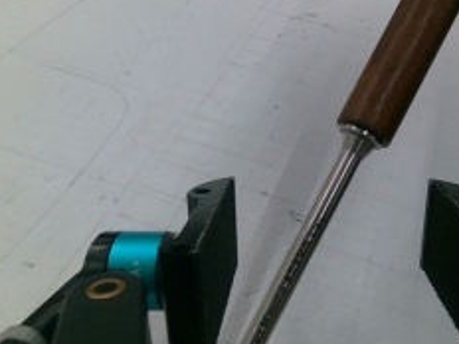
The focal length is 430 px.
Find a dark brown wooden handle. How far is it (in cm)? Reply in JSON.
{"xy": [410, 44], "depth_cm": 11.9}
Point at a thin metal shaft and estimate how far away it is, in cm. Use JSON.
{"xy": [361, 141], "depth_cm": 11.2}
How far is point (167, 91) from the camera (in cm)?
26.7
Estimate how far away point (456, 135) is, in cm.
27.2
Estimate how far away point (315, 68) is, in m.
0.30
